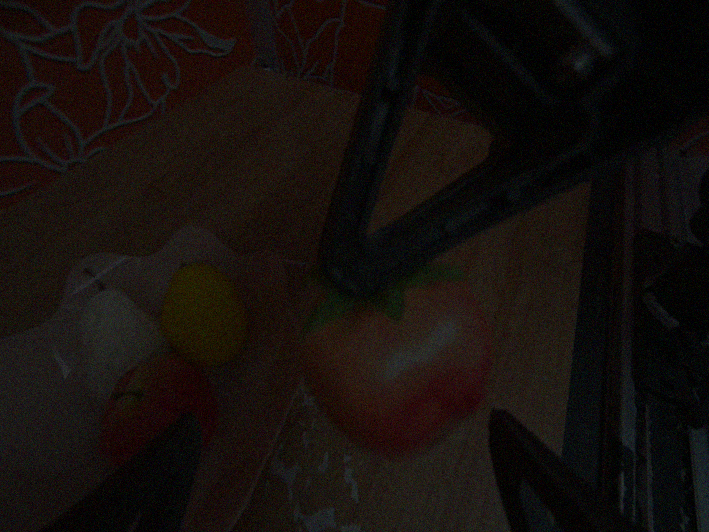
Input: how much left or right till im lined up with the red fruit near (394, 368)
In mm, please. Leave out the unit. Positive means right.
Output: +14
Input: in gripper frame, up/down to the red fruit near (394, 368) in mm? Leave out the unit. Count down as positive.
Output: -29
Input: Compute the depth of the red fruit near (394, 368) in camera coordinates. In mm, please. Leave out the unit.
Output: 76
